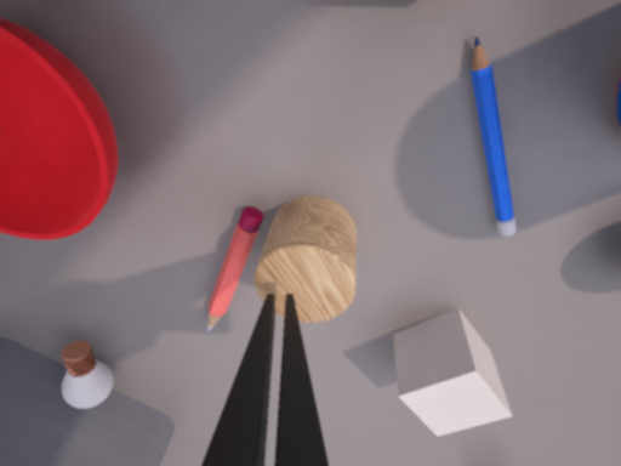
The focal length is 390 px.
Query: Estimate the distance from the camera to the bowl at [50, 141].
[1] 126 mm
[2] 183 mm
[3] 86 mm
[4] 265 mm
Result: [2]
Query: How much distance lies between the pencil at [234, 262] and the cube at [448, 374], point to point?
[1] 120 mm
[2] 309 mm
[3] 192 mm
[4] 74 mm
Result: [1]
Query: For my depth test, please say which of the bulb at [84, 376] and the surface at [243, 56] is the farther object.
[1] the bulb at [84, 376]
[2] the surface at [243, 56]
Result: [1]
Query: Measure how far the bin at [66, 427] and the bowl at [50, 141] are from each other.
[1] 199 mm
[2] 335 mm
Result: [1]
